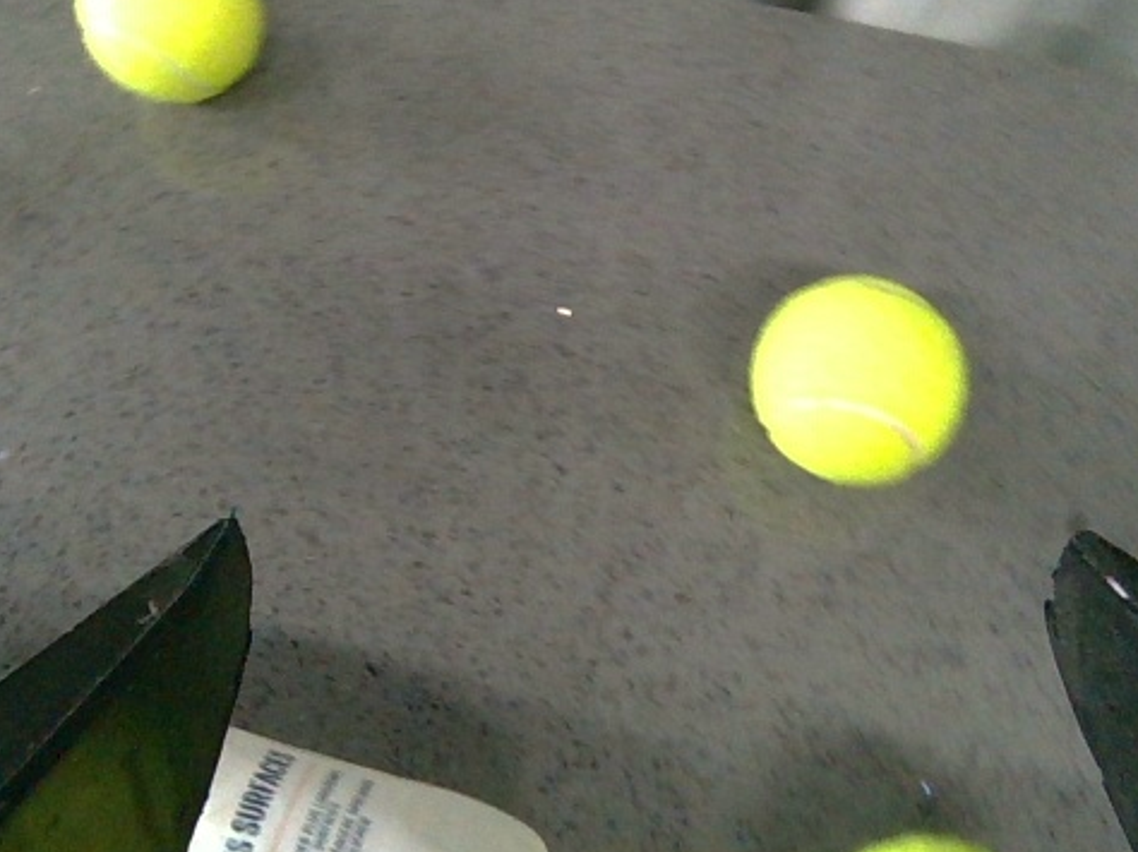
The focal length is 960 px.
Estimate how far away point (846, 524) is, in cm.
32.5
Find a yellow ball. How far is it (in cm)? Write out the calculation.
Position in the image: (169, 8)
Edges: (75, 13), (262, 13)
Span in the image = 262 - 75 = 187 px
Real span ≈ 7.0 cm
Distance = focal length × real span / span in the image = 960 × 7.0 / 187 = 35.9 cm
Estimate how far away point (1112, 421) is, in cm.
34.8
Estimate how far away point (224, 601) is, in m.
0.09
